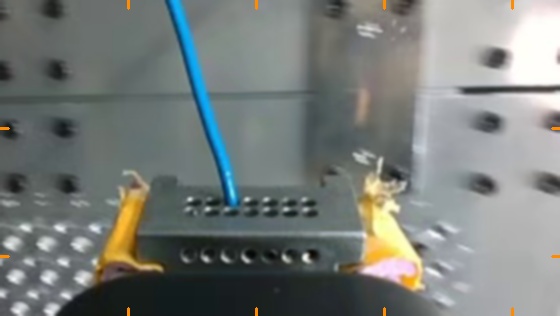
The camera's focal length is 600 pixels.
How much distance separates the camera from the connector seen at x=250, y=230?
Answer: 0.11 meters.
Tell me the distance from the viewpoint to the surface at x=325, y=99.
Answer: 0.29 meters.
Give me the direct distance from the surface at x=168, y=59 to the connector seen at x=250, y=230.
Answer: 0.21 meters.
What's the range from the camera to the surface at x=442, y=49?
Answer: 0.29 meters.
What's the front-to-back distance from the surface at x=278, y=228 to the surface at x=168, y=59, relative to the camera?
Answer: 0.19 meters.
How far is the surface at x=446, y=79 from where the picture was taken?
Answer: 0.29 meters.
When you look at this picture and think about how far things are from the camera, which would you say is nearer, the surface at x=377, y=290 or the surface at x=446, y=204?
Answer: The surface at x=377, y=290.
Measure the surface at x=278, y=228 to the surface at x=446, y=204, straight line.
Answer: 0.21 meters.
